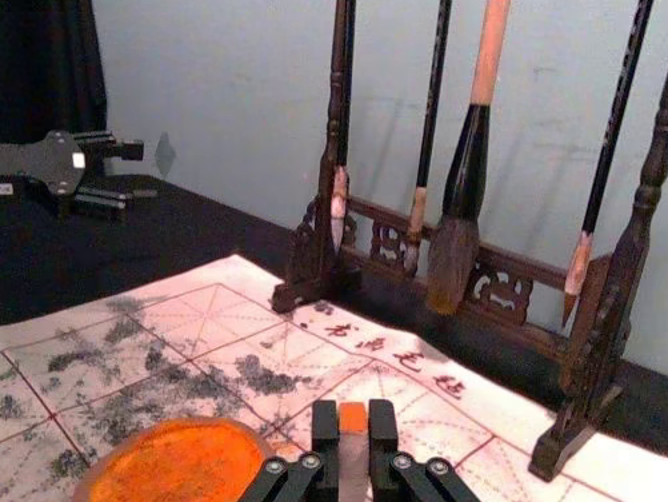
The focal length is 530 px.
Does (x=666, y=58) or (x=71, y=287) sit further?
(x=71, y=287)

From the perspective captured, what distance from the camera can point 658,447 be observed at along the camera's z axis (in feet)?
1.080

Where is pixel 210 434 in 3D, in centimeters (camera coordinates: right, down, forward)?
(-7.1, 10.6, 30.2)

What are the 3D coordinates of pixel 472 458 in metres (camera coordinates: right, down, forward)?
(0.081, 0.121, 0.307)

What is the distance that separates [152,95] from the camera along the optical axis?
33.64 inches

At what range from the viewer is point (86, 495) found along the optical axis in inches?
10.19

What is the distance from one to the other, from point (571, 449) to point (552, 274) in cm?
10.3

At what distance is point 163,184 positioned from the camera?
0.853m

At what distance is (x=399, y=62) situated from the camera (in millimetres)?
522

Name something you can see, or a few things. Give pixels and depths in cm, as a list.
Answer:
- block [354,458]: 14.5 cm

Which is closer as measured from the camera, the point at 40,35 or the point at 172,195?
the point at 172,195

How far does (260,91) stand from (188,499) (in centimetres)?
52.9

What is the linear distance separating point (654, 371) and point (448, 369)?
166 mm

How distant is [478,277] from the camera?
1.205 ft

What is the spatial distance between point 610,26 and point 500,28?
0.484 ft

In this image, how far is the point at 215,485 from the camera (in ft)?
0.891

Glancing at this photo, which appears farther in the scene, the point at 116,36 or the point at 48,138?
the point at 116,36

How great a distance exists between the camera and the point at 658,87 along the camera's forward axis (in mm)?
383
